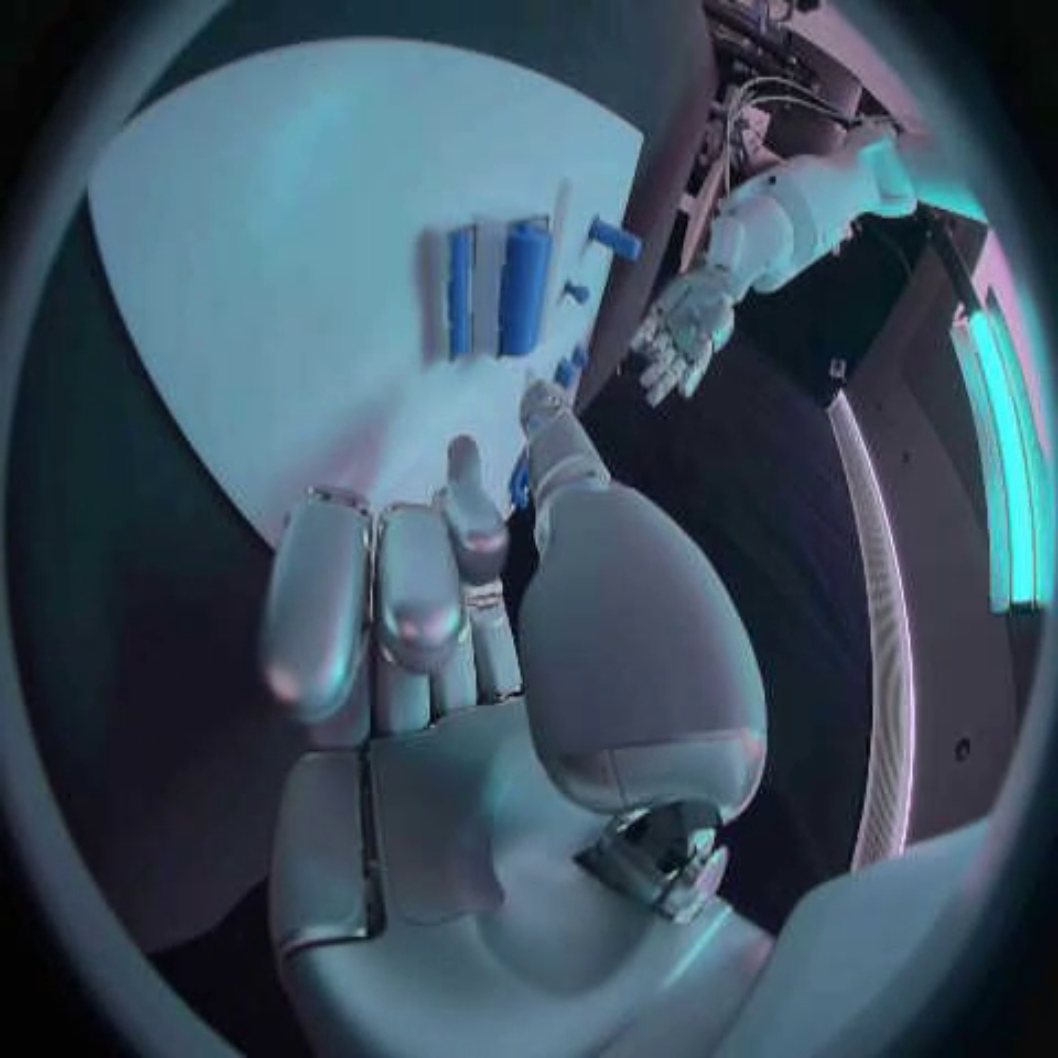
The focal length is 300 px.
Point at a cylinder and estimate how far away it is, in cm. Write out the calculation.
Position in the image: (527, 285)
Edge pixels: (513, 355), (532, 221)
Apparent span = √((532 - 513)² + (355 - 221)²) = 135 px
True span ≈ 6.4 cm
Distance from the camera = focal length · true span / apparent span = 300 · 6.4 / 135 = 14.2 cm
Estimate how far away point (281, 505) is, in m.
0.104
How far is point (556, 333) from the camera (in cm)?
26.0
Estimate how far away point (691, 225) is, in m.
1.028
